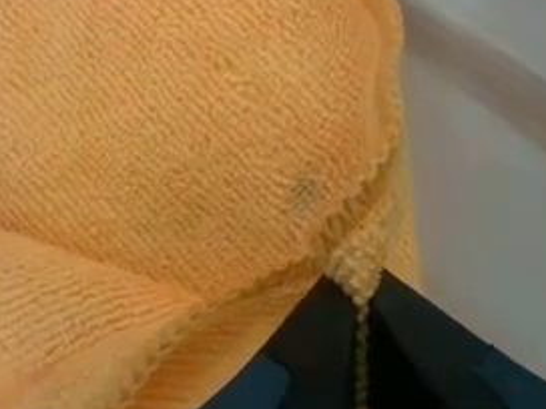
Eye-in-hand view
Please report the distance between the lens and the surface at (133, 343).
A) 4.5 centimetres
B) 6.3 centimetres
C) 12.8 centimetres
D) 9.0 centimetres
C

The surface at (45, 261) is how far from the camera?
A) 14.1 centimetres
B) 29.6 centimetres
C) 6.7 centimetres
A

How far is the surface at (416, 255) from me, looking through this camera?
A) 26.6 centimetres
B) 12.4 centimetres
B

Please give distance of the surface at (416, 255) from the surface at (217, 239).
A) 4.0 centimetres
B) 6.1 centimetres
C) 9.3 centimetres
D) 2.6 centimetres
A

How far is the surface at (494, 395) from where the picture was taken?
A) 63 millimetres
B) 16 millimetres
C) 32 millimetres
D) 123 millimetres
A

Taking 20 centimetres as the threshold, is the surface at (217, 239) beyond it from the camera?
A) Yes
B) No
B

